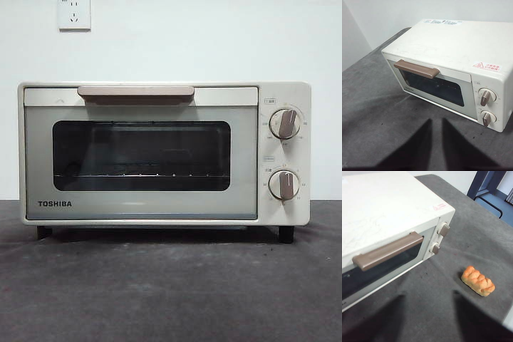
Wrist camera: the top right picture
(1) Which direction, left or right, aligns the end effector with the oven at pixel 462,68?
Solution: I'd say right.
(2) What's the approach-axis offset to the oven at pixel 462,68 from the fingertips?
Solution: 211 mm in the pointing direction.
